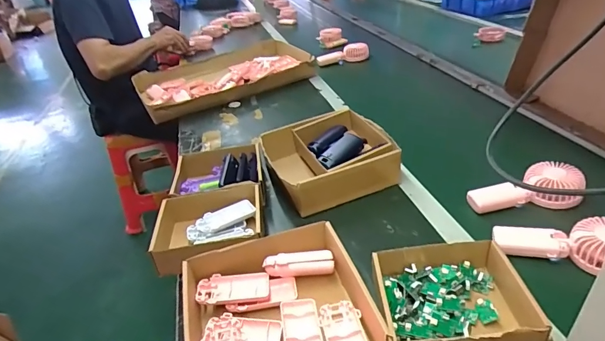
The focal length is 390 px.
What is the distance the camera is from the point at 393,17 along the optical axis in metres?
1.785

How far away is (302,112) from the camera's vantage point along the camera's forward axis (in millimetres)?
1000

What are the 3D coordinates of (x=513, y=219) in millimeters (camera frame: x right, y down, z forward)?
(343, 80, 633)

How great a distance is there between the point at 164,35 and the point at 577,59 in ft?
3.972

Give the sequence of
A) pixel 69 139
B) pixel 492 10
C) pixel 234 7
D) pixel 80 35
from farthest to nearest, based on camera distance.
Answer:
pixel 69 139 → pixel 234 7 → pixel 492 10 → pixel 80 35

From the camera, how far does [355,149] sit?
2.354ft

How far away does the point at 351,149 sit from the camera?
718 millimetres

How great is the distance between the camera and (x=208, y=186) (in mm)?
739

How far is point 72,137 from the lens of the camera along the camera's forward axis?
2575 millimetres

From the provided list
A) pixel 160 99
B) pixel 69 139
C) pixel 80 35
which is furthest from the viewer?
pixel 69 139

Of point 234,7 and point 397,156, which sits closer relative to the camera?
point 397,156

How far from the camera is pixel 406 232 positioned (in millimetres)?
607

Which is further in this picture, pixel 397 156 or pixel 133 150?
pixel 133 150

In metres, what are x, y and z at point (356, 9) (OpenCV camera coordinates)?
(0.267, -0.801, 1.934)

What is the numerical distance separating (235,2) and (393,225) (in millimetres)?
1911

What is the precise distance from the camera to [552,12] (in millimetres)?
810

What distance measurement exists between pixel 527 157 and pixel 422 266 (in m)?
0.479

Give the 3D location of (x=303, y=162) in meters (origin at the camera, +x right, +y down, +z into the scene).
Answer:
(0.003, -0.016, 0.802)

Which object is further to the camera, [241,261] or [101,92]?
[101,92]

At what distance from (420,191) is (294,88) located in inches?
21.77

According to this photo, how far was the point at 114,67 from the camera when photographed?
122.1cm

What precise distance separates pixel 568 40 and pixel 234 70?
0.846 metres

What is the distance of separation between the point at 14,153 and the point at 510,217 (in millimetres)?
2707
